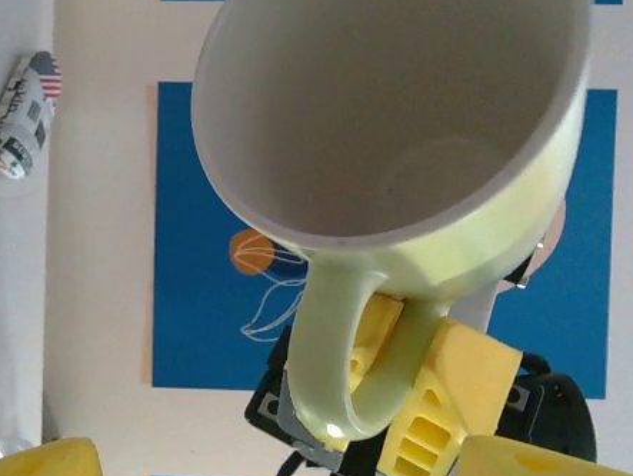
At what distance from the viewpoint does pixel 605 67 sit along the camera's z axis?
2.555 feet

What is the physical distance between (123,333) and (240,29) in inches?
26.48

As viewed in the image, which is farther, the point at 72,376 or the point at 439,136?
the point at 72,376

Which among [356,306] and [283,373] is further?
[283,373]

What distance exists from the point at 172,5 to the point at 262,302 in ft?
1.38

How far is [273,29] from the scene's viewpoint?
15.2 cm

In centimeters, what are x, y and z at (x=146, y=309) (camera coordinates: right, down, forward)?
(-23.2, 9.7, 74.7)

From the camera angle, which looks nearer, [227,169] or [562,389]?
[227,169]

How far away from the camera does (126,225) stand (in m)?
0.75

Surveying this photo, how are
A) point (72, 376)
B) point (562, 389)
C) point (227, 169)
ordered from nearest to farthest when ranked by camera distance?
point (227, 169) < point (562, 389) < point (72, 376)

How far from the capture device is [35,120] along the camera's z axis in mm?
577

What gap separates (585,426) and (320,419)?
19.6 cm

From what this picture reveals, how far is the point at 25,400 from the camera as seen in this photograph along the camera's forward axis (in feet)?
2.07

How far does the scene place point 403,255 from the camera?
112 millimetres

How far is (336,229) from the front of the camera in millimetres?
162

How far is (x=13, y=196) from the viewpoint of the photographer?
60.1 centimetres

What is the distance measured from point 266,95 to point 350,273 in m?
0.06

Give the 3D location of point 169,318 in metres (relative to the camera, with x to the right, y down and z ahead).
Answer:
(-0.201, 0.109, 0.749)

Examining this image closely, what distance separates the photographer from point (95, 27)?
2.457ft

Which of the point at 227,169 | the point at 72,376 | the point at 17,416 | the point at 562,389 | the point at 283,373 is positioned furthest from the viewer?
the point at 72,376

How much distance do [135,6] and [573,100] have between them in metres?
0.77

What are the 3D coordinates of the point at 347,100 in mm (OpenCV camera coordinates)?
(9, -41, 170)

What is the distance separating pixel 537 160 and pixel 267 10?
8.4 centimetres
